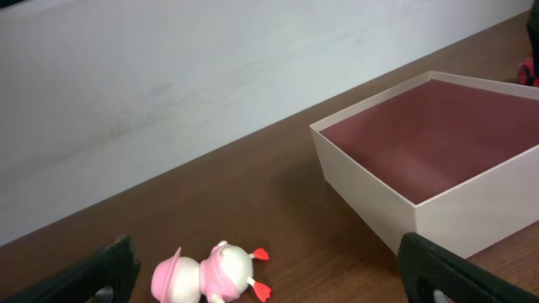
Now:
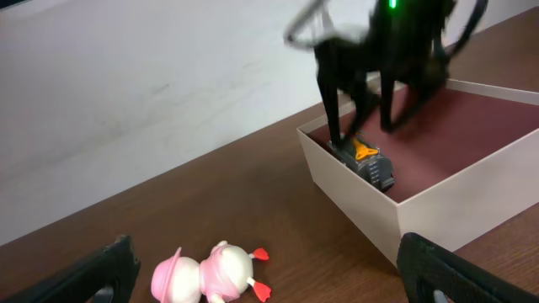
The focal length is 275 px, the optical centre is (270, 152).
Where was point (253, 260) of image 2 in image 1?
[253, 260]
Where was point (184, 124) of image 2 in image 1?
[184, 124]
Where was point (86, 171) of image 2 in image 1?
[87, 171]
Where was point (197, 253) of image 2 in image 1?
[197, 253]
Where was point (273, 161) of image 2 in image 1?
[273, 160]
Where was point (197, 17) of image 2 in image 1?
[197, 16]
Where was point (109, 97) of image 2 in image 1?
[110, 97]
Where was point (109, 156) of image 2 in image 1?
[109, 156]
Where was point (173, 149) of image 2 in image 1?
[174, 149]
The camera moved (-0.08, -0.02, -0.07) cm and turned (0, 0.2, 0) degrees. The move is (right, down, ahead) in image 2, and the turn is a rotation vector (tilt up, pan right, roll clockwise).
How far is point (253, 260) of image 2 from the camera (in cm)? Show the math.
Match in image 1: (253, 260)
Lens distortion: small
With the camera's turn undone = (253, 260) rotated by (0, -0.2, 0) degrees = (252, 260)
Shift in x = 252 − 253 = -1 px, too small to triangulate
Estimated depth ≈ 32.2 cm
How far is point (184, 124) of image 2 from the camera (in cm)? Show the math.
Match in image 1: (184, 124)
Lens distortion: small
With the camera's turn undone = (184, 124) rotated by (0, -0.2, 0) degrees = (183, 124)
Shift in x = 183 − 184 = -1 px, too small to triangulate
Estimated depth ≈ 59.3 cm
